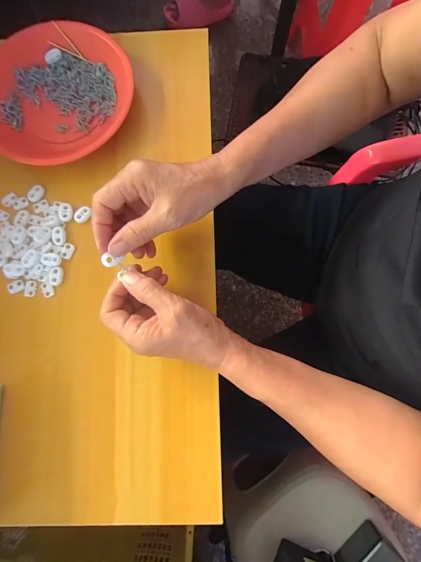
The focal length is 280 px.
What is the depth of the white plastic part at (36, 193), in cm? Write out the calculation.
Opposite edges: (35, 185), (35, 203)
True size ≈ 2.2 cm
Size in the image = 203 − 185 = 18 px
Depth = focal length × true size / size in the image = 280 × 2.2 / 18 = 34.2 cm
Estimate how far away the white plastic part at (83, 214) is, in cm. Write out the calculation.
Opposite edges: (73, 216), (91, 215)
True size ≈ 2.1 cm
Size in the image = √((91 − 73)² + (216 − 215)²) = 18 px
Depth = focal length × true size / size in the image = 280 × 2.1 / 18 = 32.7 cm
